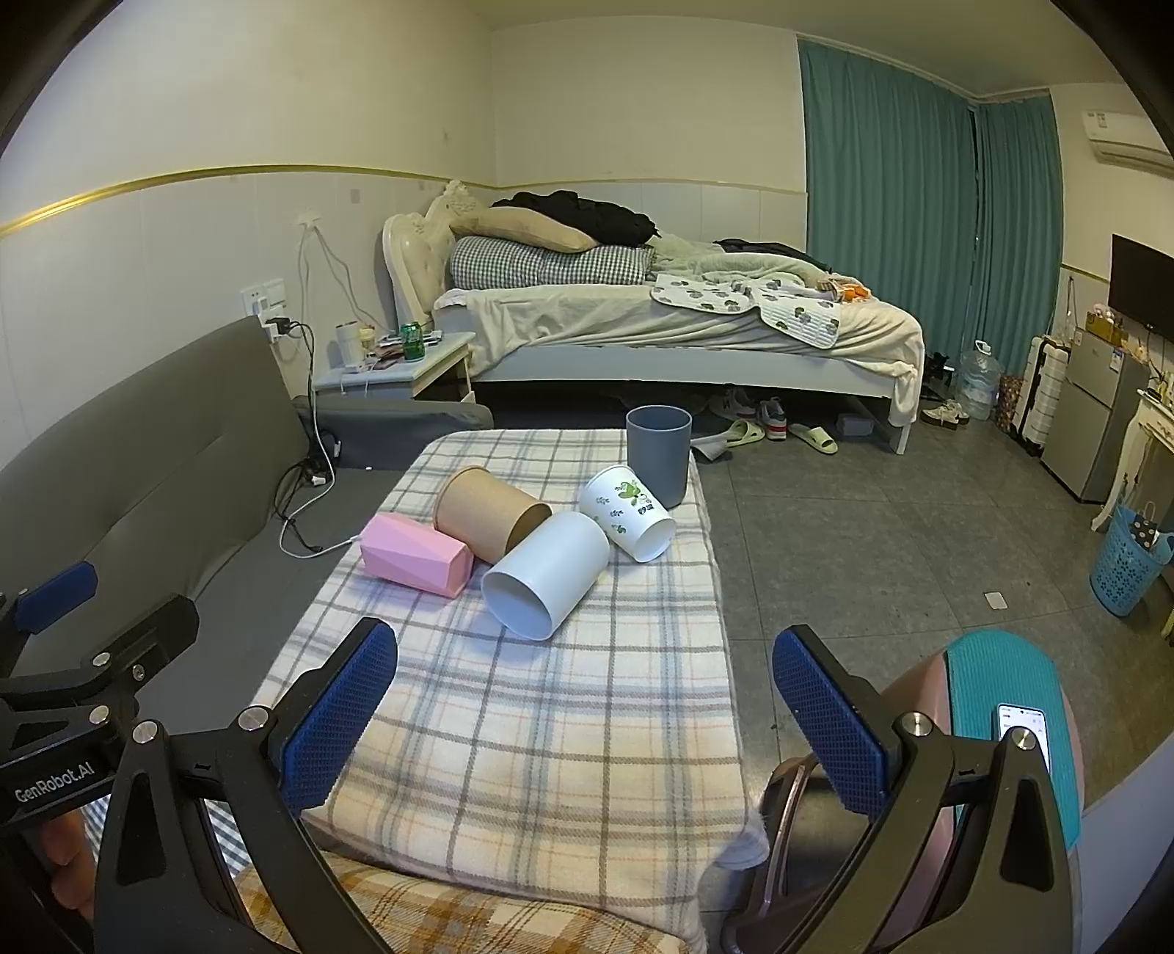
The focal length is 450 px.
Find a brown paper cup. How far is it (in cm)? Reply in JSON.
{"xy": [483, 511], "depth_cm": 40.0}
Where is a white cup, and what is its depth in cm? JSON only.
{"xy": [613, 498], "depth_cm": 43.1}
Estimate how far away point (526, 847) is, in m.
0.210
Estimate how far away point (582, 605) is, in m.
0.392
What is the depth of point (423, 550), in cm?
38.2
